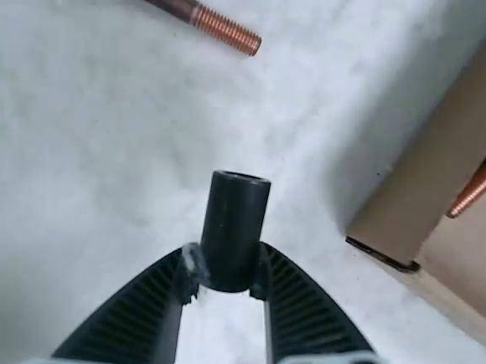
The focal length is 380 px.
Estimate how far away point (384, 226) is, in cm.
16.1
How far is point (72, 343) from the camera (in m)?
0.09
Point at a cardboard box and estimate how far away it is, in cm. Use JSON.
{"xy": [424, 187], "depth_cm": 15.3}
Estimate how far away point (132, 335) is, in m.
0.09
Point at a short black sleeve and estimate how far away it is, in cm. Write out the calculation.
Position in the image: (235, 223)
Edges: (221, 291), (242, 174)
Apparent size = √((242 - 221)² + (291 - 174)²) = 119 px
Actual size ≈ 3.8 cm
Distance = focal length · actual size / apparent size = 380 · 3.8 / 119 = 12.1 cm
